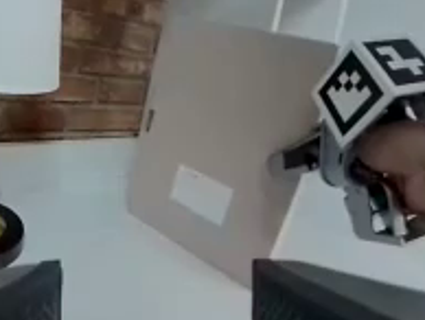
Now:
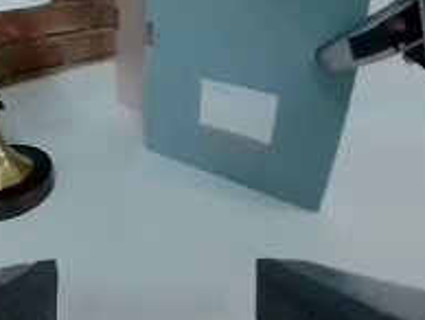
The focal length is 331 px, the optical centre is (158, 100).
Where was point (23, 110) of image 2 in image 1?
[10, 172]
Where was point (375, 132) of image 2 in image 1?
[350, 262]
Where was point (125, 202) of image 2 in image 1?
[85, 289]
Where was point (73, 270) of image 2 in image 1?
out of view
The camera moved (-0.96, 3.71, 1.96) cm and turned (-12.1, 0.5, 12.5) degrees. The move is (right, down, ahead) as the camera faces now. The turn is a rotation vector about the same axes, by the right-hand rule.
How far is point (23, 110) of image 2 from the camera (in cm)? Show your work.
In image 1: (10, 172)
Lens distortion: too large to triangulate
Depth by eye ≈ 48.6 cm
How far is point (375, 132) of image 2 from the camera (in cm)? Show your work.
In image 1: (350, 262)
Lens distortion: too large to triangulate
Depth by eye ≈ 51.4 cm
